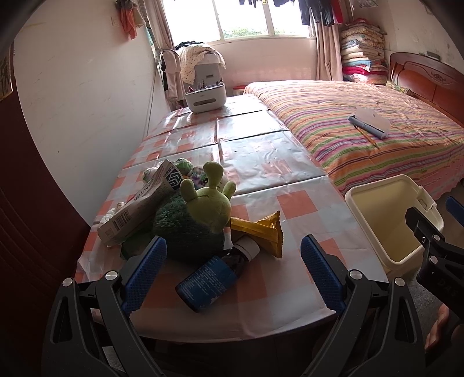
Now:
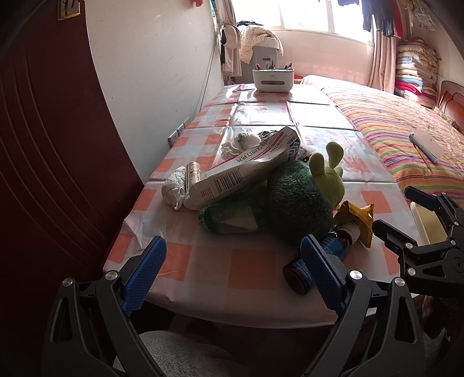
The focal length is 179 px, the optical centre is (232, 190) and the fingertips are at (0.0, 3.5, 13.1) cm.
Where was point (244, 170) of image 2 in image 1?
[131, 208]
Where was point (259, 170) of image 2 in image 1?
[142, 206]
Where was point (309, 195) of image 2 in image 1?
[173, 223]
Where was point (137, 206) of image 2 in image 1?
[86, 247]
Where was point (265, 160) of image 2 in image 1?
[146, 197]
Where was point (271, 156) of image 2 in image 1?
[151, 191]
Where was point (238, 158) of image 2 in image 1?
[135, 197]
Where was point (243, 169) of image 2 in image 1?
[131, 208]
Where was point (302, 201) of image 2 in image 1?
[169, 230]
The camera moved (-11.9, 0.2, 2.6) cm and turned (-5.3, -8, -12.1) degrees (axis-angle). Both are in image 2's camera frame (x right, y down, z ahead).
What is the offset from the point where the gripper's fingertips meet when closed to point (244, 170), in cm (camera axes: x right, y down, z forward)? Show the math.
Same point in image 1: (131, 208)
Lens distortion: too large to triangulate
Depth ~ 20.3 cm
Right of the camera = (x - centre x) * depth / focal length = (244 - 232) * 20.3 / 179 = 1.4 cm
Down from the camera = (y - centre y) * depth / focal length = (170 - 190) * 20.3 / 179 = -2.3 cm
Offset = (right, down, depth) - fingertips = (1.4, -2.3, 20.3) - (0.0, 3.5, 13.1) = (1.4, -5.8, 7.2) cm
Between the fingers? no
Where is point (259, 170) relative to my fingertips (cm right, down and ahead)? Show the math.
Same point in image 1: (142, 206)
Lens distortion: too large to triangulate
Depth ~ 20.5 cm
Right of the camera = (x - centre x) * depth / focal length = (259 - 232) * 20.5 / 179 = 3.1 cm
Down from the camera = (y - centre y) * depth / focal length = (170 - 190) * 20.5 / 179 = -2.3 cm
Offset = (right, down, depth) - fingertips = (3.1, -2.3, 20.5) - (0.0, 3.5, 13.1) = (3.1, -5.8, 7.4) cm
Between the fingers? no
